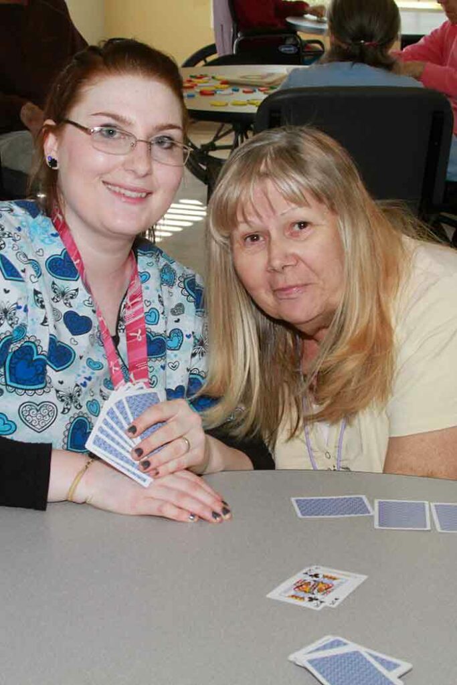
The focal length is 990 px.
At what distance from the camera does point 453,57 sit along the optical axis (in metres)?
5.10

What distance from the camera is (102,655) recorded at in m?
1.06

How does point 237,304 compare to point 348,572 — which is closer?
point 348,572

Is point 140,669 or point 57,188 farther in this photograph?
point 57,188

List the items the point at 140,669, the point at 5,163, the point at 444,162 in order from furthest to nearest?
the point at 5,163, the point at 444,162, the point at 140,669

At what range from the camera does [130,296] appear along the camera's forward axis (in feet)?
6.23

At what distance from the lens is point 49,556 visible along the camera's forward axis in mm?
1277

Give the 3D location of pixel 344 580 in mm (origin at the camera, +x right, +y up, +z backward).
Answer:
(142, -291, -1219)

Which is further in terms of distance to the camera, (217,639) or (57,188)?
(57,188)

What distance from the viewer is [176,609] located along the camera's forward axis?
3.78 ft

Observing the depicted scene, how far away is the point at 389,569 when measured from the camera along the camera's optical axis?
1.25 meters

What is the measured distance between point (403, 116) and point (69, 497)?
239 centimetres

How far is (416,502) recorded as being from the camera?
4.74ft

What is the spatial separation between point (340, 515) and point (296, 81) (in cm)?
289

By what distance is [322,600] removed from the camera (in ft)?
3.82

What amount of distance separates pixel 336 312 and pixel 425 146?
1935mm

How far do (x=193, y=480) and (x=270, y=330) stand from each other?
58 cm

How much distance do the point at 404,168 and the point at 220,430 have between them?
1.96 metres

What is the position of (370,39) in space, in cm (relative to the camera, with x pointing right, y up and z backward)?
(57, 122, -399)

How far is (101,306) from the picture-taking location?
1.88m

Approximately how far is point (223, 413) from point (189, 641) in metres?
0.86

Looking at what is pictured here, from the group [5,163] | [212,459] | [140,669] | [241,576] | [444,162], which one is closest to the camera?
[140,669]

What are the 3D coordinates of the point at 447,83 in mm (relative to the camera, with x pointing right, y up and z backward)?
(1045, 1238, -4750)
